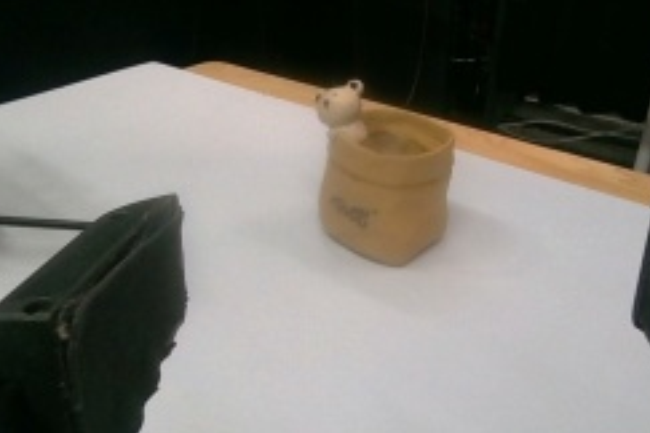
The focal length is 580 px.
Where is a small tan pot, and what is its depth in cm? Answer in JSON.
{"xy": [383, 201], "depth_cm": 34.1}
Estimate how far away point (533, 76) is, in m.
2.284
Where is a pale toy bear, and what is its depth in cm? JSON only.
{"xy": [338, 102], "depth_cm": 34.1}
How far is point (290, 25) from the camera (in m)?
1.702
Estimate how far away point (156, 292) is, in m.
0.084
